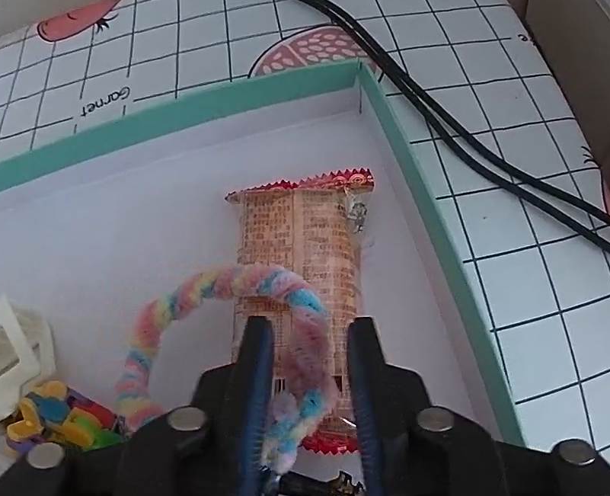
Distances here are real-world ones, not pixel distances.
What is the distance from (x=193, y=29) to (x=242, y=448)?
9.32 inches

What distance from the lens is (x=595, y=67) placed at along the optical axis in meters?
0.258

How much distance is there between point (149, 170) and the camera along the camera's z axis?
0.655ft

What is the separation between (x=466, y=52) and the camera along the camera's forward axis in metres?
0.219

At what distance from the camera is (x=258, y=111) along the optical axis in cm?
19.3

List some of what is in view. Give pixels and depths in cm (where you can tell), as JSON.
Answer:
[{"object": "black cable", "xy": [449, 128]}, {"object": "orange snack packet", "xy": [301, 235], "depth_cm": 15.7}]

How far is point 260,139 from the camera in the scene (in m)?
0.201

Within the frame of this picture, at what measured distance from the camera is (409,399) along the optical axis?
8.9cm

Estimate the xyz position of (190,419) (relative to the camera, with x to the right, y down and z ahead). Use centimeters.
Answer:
(-2.1, 3.2, 8.1)

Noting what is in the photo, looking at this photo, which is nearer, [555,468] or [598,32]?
[555,468]

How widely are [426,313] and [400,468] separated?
0.099 meters

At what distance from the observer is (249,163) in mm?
197

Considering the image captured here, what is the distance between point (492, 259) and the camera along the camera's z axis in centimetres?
17.5

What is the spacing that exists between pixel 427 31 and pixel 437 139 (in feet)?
0.241

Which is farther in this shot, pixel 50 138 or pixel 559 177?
pixel 50 138

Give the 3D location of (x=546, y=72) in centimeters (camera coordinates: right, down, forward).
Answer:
(12.7, -8.9, 20.9)

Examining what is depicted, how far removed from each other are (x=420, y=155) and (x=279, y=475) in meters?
0.140
